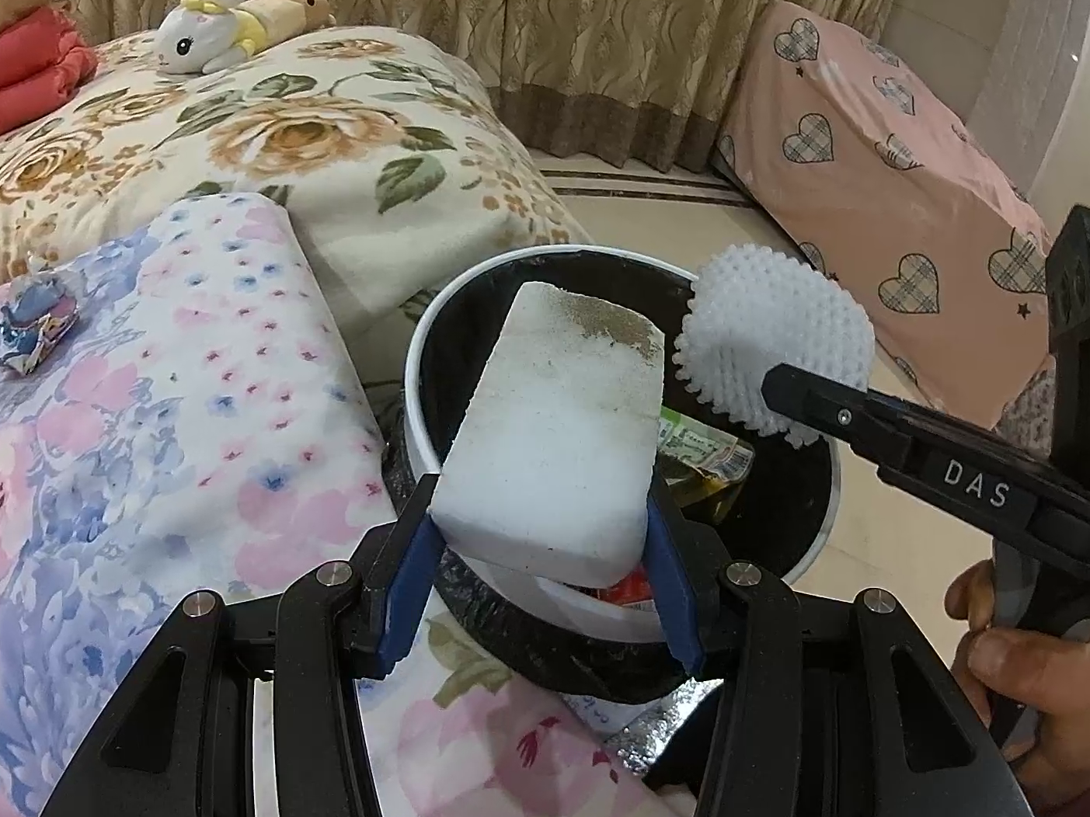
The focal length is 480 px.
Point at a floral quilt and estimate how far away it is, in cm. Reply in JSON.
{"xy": [195, 439], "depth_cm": 17.3}
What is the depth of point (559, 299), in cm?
13.9
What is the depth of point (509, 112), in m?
1.419
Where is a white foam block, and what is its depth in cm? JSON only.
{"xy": [545, 481], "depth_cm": 10.3}
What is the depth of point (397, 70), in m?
0.513
